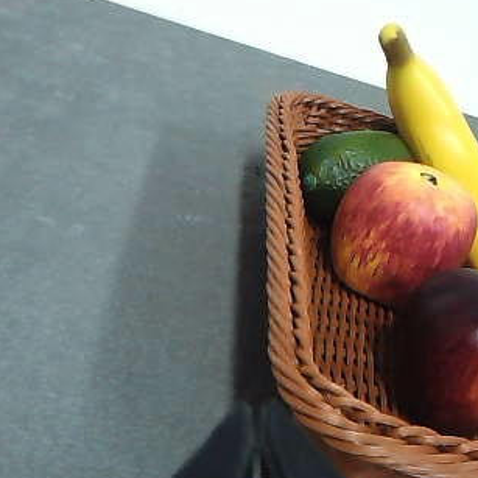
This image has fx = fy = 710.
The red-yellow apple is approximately 6.9 centimeters in width.
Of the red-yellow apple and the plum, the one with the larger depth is the red-yellow apple.
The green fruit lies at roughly 39.4 centimeters from the camera.
